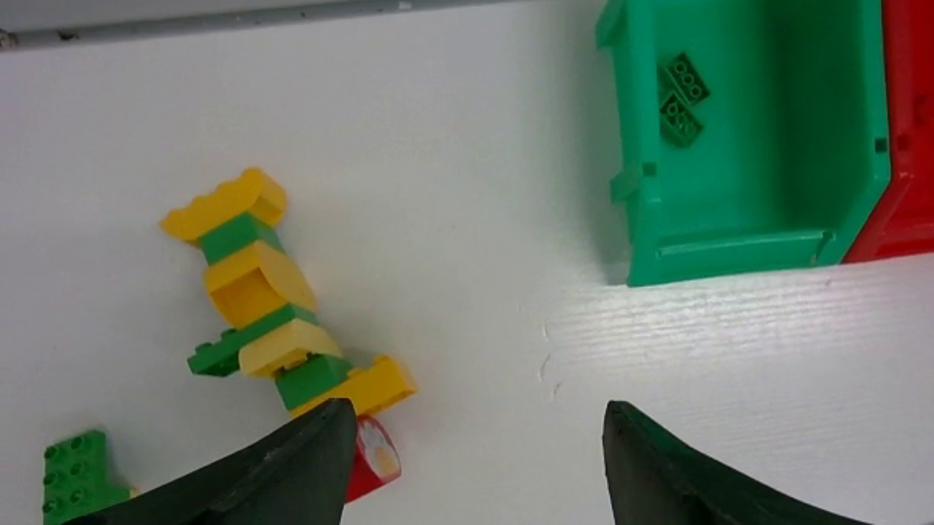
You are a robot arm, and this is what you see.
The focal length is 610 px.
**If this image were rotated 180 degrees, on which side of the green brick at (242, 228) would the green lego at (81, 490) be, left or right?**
right

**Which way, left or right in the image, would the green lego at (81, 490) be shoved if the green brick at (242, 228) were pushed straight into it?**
left

